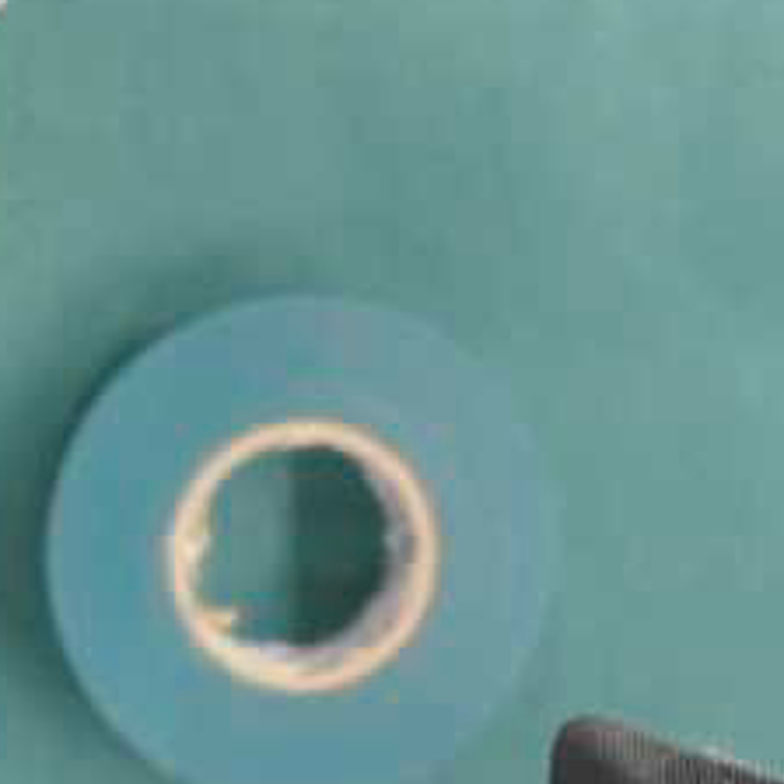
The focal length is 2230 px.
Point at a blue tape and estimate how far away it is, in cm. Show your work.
Location: (264, 362)
Endpoints: (50, 553), (547, 553)
Span in the image = 547 - 50 = 497 px
True span: about 7.0 cm
Distance from the camera = focal length * true span / span in the image = 2230 * 7.0 / 497 = 31.4 cm
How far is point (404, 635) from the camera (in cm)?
31.4
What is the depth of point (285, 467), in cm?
32.6
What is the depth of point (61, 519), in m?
0.311
